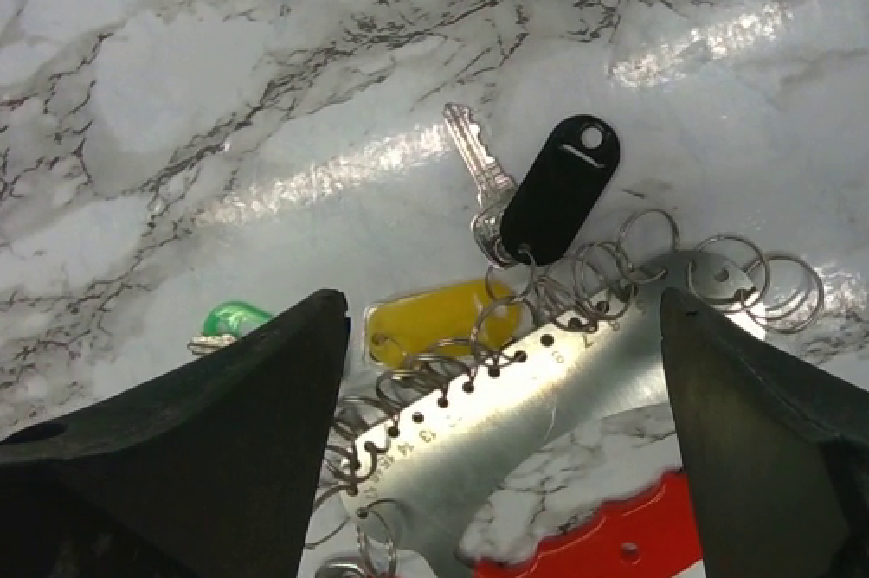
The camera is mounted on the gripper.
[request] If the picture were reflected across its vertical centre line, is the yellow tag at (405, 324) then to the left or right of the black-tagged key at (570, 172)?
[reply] Right.
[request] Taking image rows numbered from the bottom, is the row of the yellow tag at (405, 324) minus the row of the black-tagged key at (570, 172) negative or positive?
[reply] Negative.
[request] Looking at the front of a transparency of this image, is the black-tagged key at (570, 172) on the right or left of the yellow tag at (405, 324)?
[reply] Right.
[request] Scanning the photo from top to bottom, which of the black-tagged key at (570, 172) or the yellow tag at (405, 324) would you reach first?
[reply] The black-tagged key.
